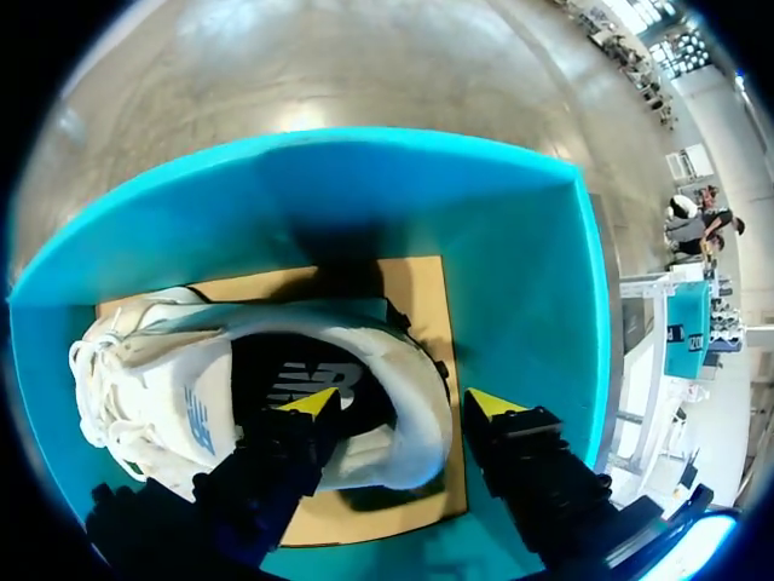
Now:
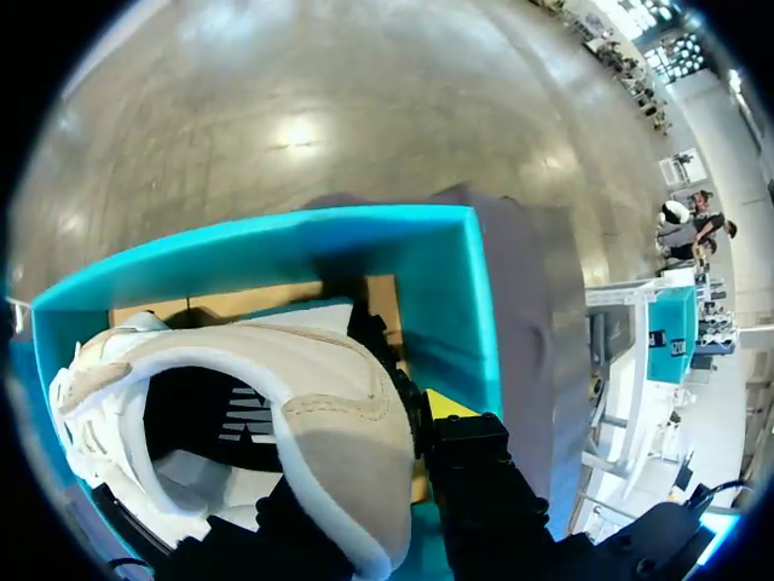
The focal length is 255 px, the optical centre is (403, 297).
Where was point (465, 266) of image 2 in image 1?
[575, 237]
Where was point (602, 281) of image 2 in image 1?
hidden
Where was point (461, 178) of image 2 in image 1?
hidden
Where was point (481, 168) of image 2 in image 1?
hidden
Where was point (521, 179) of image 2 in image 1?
hidden
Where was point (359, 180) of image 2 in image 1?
hidden
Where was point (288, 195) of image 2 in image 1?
hidden
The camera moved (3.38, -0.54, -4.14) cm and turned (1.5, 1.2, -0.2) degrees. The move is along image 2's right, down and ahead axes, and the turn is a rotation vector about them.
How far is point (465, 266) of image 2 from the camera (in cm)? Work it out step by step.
Same point in image 1: (575, 237)
Lens distortion: too large to triangulate
Depth ≈ 12.2 cm
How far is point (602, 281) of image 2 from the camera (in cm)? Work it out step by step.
Same point in image 1: hidden, so can't triangulate
Depth ≈ 159.4 cm
